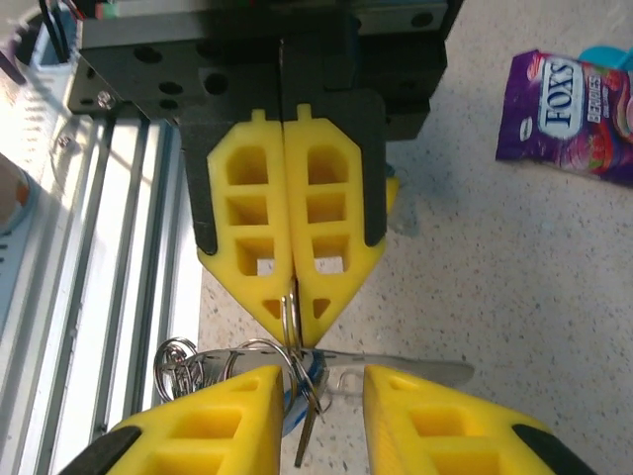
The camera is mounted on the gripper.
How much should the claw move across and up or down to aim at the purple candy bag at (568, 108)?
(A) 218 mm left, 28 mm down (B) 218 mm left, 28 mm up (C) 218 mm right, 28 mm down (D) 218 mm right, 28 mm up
D
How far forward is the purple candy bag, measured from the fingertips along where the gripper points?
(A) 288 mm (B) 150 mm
A
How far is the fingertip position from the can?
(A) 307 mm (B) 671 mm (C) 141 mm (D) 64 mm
A
